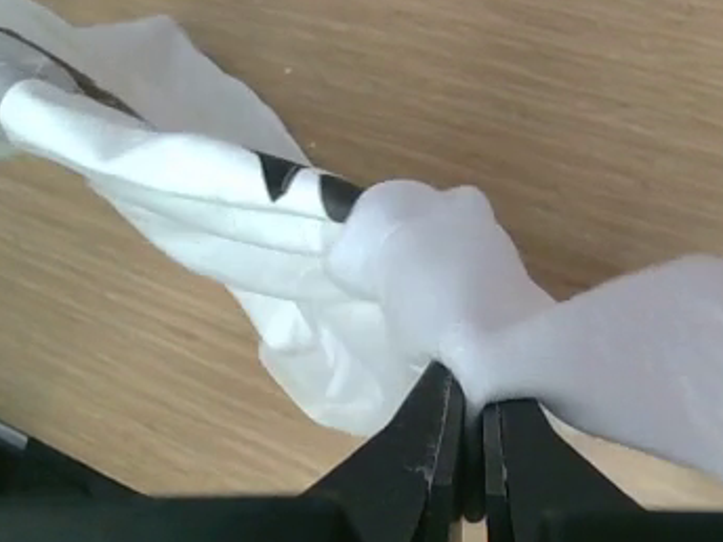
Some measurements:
less depth (the spot at pixel (518, 356) vs the spot at pixel (528, 202)):
the spot at pixel (518, 356)
less depth (the spot at pixel (7, 301) vs the spot at pixel (713, 236)):
the spot at pixel (713, 236)
less depth (the spot at pixel (190, 461) vs the spot at pixel (549, 110)):
the spot at pixel (549, 110)
